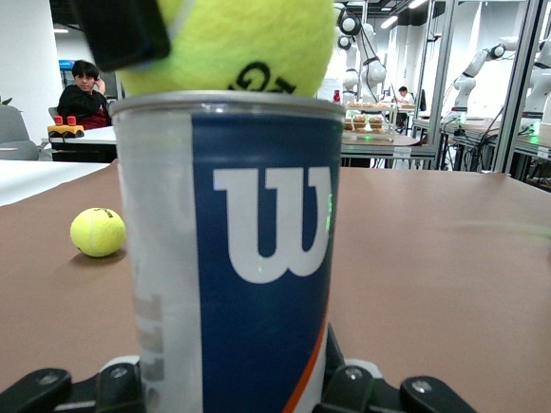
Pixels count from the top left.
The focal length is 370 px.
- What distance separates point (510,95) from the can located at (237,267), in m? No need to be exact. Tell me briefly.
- The actual distance between point (510,95) and the can located at (237,267) is close to 1.21 metres.
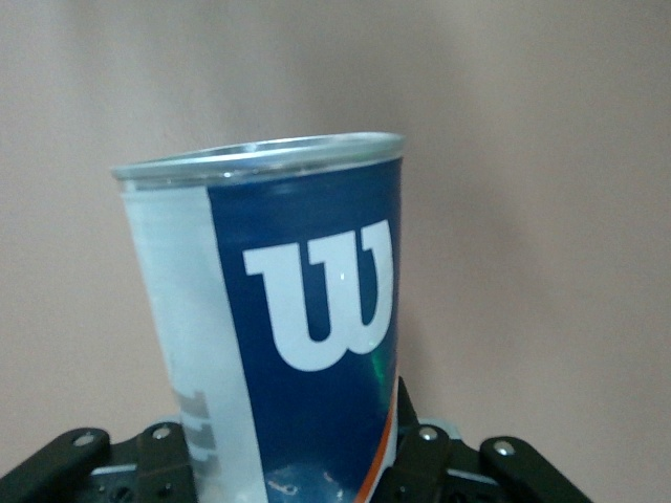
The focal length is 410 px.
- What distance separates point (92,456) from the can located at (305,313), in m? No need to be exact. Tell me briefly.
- The actual distance between point (92,456) and the can located at (305,313) is close to 0.07 metres.
